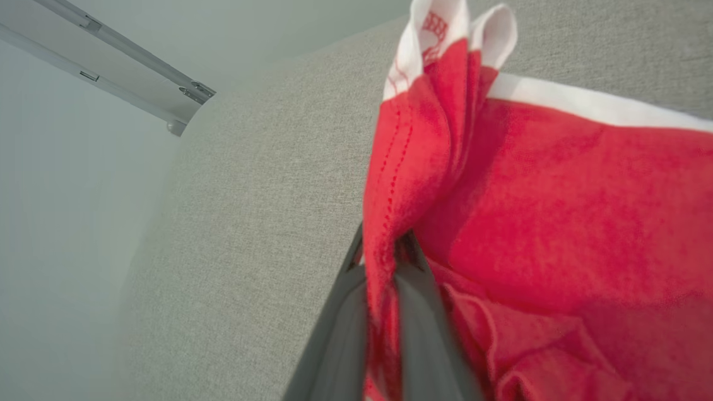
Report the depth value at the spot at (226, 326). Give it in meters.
0.249m
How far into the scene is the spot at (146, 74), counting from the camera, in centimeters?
86.8cm
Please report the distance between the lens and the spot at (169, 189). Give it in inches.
17.1in
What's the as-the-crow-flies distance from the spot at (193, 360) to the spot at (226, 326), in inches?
2.0in
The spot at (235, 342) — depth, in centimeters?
23.7cm
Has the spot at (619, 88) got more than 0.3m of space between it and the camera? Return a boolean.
false
